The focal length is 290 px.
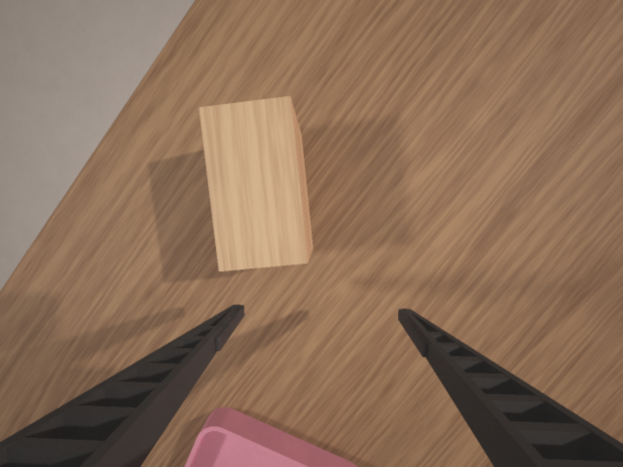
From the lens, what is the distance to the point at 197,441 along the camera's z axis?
0.186 meters

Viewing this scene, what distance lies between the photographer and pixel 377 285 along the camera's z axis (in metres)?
0.194

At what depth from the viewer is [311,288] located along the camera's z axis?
19.6 centimetres

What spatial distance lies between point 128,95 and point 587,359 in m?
1.131

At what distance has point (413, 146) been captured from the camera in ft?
0.614

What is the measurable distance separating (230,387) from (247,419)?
24mm

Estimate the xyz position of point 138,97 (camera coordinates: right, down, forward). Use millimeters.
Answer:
(-115, -90, 193)

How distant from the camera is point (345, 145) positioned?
189mm

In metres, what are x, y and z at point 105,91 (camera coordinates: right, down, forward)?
(-0.630, -0.433, 0.888)

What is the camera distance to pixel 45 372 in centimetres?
20.9

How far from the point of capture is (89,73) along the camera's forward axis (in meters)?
0.887

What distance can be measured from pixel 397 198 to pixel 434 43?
100 mm

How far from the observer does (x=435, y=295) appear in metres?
0.192

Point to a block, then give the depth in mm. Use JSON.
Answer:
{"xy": [257, 184], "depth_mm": 133}

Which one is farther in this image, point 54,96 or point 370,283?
point 54,96

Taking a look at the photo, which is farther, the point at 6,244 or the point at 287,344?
the point at 6,244

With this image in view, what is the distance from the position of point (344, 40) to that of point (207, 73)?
0.298 ft
